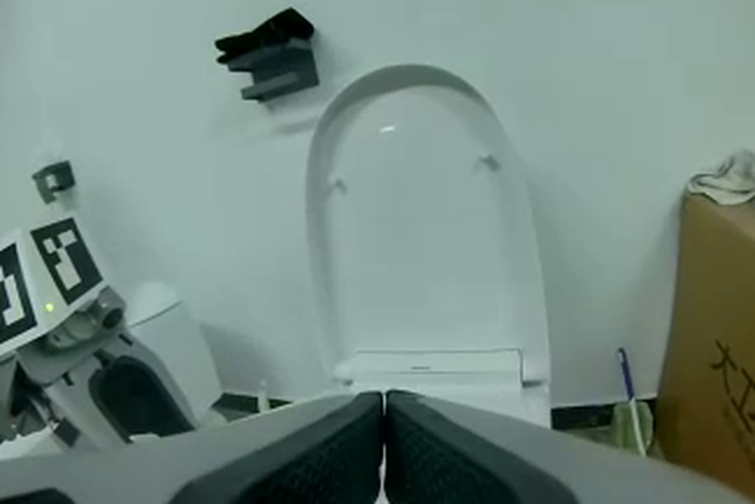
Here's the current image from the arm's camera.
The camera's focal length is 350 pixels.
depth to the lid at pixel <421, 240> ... 56.6 cm.
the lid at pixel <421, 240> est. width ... 36.7 cm.
